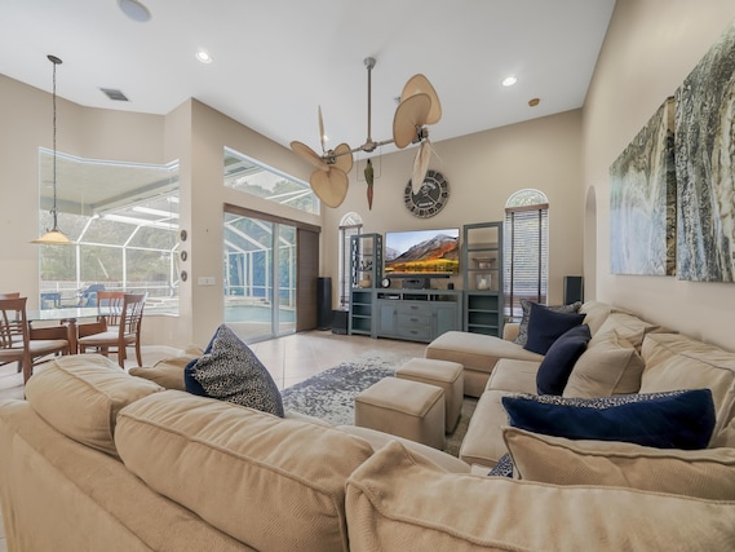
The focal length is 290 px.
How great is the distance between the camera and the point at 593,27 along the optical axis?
9.08 ft

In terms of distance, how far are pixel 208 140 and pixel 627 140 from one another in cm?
469

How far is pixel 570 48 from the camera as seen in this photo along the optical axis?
3.02 m

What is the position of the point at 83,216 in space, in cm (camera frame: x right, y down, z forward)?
(-416, -87, 420)

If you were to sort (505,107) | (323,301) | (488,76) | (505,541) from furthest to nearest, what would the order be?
(323,301), (505,107), (488,76), (505,541)

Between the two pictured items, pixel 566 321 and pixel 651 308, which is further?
pixel 566 321

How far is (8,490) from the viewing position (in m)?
0.98

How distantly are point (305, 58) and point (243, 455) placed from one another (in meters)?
3.76

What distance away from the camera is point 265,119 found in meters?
4.36

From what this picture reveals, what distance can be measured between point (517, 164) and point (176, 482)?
5258mm

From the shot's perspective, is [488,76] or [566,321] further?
[488,76]

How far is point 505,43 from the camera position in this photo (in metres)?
2.95

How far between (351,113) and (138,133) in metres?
3.16

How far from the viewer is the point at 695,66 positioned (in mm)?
1412

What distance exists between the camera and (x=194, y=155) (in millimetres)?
3890

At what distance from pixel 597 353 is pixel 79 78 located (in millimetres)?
5742

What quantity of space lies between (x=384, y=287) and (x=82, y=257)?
181 inches

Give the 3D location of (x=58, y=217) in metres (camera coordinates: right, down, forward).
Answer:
(-4.27, -0.80, 3.96)

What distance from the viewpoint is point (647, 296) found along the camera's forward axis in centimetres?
200

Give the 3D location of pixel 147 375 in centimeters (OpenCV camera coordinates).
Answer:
(-86, 39, 112)

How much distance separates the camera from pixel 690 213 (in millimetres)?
1414

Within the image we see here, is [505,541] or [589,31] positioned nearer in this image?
[505,541]

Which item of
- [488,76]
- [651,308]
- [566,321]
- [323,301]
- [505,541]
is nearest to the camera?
[505,541]
